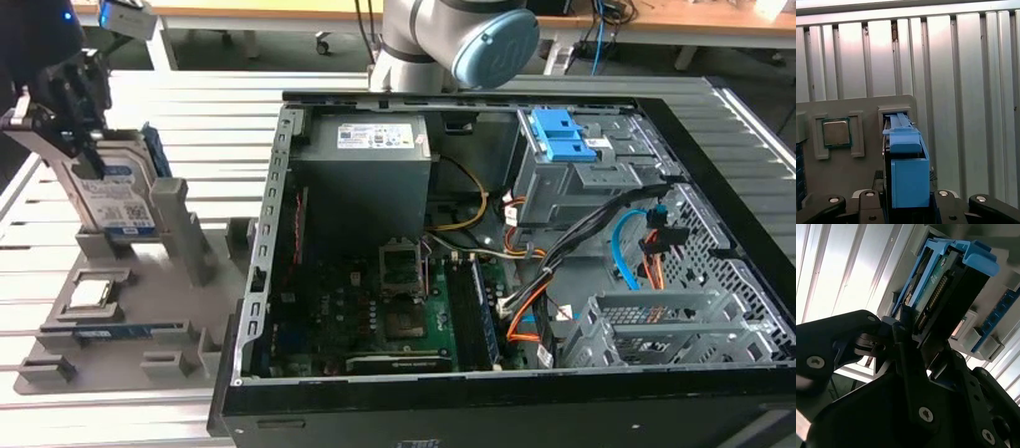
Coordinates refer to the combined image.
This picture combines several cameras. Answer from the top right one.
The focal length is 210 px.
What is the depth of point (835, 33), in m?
0.290
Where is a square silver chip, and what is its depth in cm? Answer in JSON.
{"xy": [836, 132], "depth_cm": 26.7}
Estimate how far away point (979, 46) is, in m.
0.283
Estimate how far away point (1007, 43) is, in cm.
28.2
